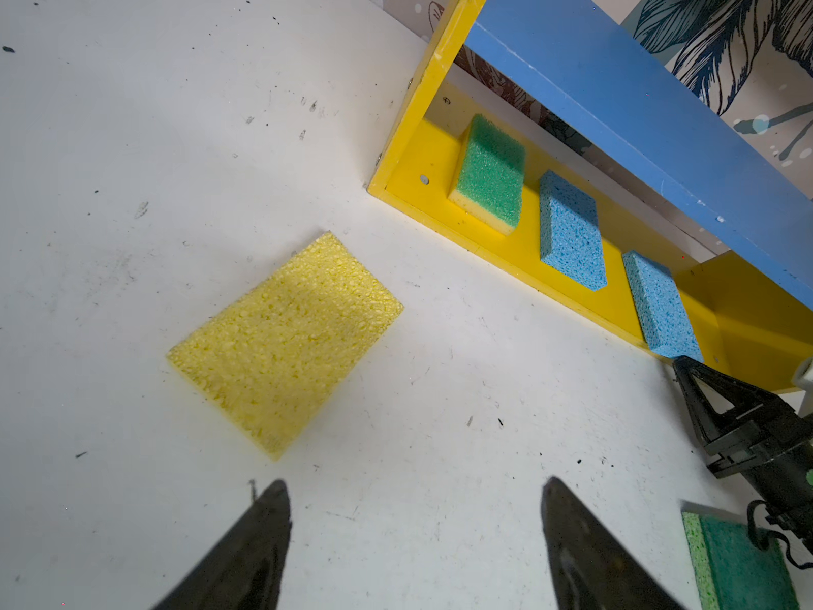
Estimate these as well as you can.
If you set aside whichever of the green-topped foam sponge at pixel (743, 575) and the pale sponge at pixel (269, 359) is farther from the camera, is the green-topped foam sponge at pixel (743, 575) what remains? no
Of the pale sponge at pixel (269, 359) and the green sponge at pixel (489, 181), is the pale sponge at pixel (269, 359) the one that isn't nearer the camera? no
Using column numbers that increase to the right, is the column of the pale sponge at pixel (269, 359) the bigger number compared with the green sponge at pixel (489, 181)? no
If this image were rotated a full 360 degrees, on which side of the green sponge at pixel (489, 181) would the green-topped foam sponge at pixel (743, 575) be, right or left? right
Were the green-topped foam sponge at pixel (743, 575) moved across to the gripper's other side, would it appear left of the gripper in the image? yes
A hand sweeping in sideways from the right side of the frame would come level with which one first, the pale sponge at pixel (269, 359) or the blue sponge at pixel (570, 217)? the blue sponge
